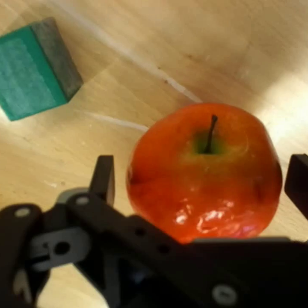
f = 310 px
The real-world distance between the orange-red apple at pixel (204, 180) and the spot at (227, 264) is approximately 5.1 centimetres.
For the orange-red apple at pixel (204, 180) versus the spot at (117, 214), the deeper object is the orange-red apple at pixel (204, 180).
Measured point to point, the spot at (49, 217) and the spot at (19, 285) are 3.5 centimetres apart.
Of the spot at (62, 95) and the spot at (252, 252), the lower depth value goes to the spot at (252, 252).
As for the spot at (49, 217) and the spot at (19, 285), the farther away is the spot at (49, 217).
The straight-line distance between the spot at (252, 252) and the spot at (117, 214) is 4.2 centimetres.
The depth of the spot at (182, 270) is 7.2 centimetres.
